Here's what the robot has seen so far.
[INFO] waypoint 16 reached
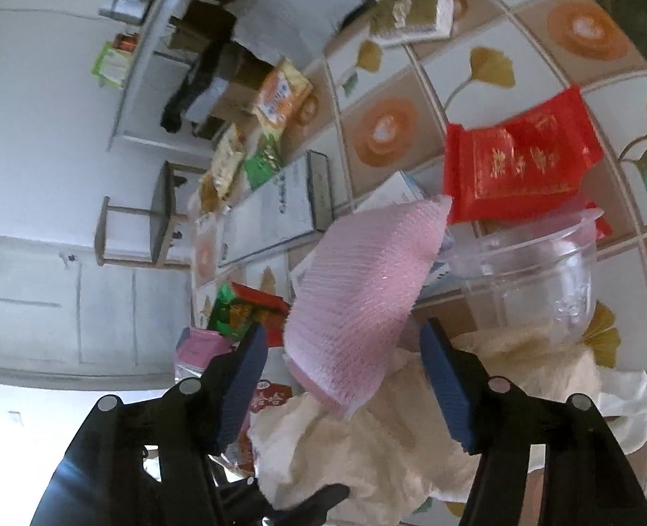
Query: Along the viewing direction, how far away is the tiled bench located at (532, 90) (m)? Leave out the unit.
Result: 0.141
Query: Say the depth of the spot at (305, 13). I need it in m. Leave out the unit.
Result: 0.941
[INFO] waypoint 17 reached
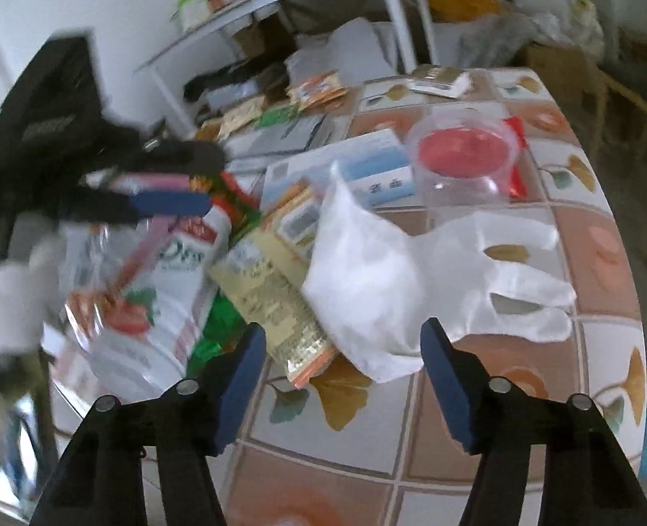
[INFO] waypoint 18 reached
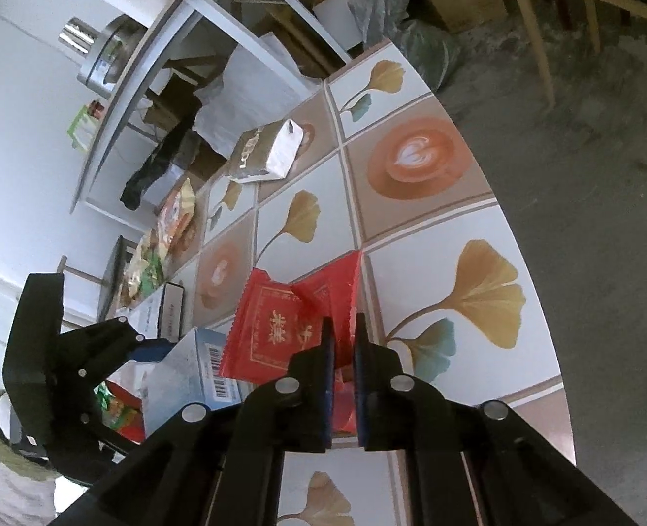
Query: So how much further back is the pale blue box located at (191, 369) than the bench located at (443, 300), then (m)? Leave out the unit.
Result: 0.059
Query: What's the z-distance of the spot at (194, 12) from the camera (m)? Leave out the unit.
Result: 0.454
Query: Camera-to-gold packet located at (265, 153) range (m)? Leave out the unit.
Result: 0.243
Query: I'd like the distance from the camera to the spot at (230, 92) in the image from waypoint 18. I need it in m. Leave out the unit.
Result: 1.116
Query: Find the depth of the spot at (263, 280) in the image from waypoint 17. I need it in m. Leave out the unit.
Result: 0.175
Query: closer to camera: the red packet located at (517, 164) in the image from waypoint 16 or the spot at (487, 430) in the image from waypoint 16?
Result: spot at (487, 430) in the image from waypoint 16
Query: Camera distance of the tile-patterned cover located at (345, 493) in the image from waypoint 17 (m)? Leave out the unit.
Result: 0.128
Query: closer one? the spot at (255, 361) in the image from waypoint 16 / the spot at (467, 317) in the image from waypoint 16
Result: spot at (255, 361) in the image from waypoint 16
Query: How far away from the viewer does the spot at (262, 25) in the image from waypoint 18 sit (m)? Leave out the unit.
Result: 1.027
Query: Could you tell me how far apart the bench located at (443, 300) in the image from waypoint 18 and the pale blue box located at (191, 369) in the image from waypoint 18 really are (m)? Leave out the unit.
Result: 0.169
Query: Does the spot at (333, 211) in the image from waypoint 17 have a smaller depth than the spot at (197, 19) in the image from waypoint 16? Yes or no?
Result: yes
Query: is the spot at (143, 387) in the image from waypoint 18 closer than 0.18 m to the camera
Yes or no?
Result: no
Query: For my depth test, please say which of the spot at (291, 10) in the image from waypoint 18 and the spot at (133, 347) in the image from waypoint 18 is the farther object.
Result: spot at (291, 10) in the image from waypoint 18
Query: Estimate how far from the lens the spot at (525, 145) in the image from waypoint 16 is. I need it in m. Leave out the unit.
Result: 0.136
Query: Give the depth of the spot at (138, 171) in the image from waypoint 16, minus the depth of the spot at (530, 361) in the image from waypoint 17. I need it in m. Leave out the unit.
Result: 1.447
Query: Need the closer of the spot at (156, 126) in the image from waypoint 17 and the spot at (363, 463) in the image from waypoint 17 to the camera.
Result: spot at (363, 463) in the image from waypoint 17
